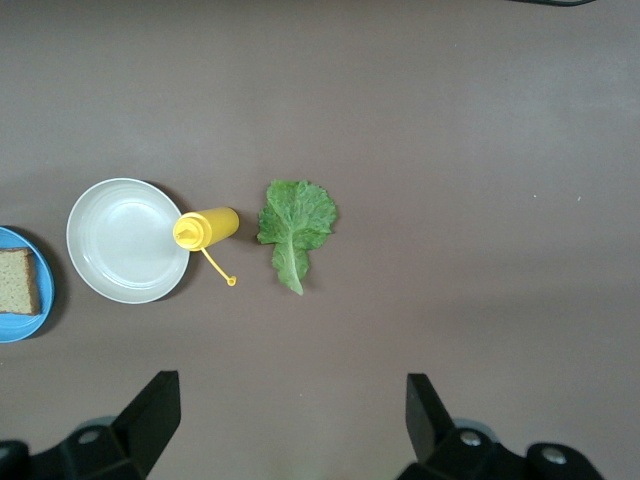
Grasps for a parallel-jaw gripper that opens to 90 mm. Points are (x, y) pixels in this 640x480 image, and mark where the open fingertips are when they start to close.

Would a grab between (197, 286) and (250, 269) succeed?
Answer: No

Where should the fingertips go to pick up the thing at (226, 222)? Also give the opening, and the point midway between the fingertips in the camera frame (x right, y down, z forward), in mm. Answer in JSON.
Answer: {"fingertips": [[191, 207], [207, 267]], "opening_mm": 78, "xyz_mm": [-154, -5, 484]}

